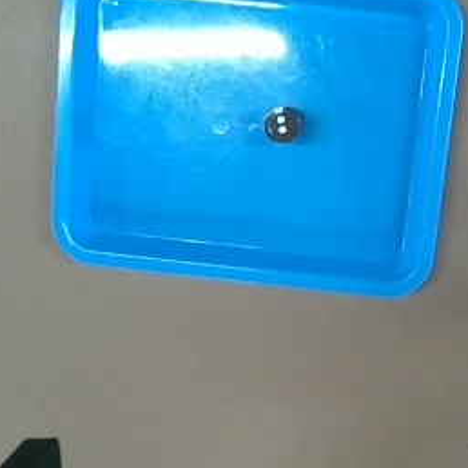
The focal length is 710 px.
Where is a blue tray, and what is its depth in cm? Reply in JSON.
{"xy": [184, 53], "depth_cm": 61.0}
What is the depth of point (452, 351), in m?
0.64
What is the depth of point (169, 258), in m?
0.62
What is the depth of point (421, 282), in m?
0.61
